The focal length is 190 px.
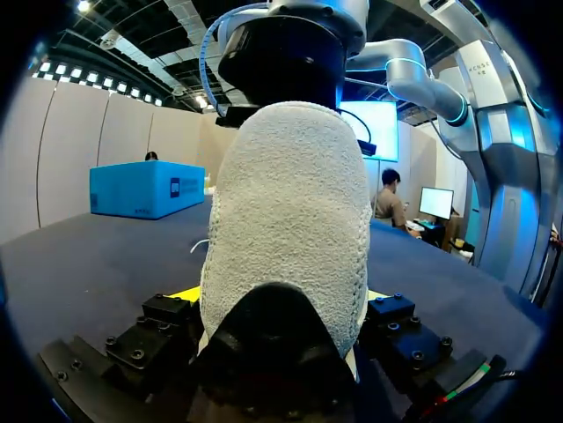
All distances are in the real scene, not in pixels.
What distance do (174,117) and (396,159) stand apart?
2835mm

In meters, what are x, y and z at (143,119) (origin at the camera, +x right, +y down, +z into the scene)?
(-1.718, -1.219, 1.644)

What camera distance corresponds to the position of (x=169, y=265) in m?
0.185

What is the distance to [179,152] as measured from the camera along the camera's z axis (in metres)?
2.307

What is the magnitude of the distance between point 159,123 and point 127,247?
2565 mm

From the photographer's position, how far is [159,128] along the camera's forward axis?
6.343ft

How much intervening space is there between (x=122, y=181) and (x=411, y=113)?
16.187 feet

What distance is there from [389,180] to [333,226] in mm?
2005

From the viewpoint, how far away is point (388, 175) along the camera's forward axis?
1682 mm

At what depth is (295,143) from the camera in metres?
0.065

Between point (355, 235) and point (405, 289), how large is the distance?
169 millimetres

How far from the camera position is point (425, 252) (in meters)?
0.273

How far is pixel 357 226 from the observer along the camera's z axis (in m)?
0.061

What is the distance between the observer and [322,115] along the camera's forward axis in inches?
2.66

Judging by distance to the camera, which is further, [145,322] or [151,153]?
[151,153]

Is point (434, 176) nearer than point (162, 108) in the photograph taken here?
No

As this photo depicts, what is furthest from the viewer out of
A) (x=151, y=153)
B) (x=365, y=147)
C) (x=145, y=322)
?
(x=151, y=153)

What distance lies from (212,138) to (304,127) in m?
2.844

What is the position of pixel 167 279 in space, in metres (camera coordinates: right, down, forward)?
(-0.113, 0.064, 0.155)

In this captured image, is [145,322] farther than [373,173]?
No

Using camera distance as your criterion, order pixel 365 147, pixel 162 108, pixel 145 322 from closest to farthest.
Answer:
pixel 145 322, pixel 365 147, pixel 162 108

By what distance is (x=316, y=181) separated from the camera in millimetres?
63

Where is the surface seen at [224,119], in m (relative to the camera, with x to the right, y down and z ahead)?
(-0.048, -0.084, 0.142)
